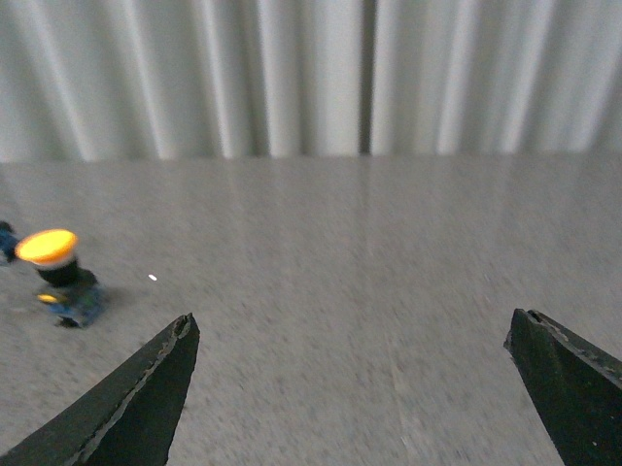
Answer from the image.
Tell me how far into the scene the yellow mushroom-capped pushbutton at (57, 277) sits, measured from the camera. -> 29.7 centimetres
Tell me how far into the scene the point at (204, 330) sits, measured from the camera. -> 31.5 centimetres
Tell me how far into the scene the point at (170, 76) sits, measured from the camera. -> 63.4 centimetres
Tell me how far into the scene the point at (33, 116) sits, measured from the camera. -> 68.5 centimetres
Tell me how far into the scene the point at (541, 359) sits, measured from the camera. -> 8.8 centimetres
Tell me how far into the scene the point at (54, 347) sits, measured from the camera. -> 30.4 centimetres
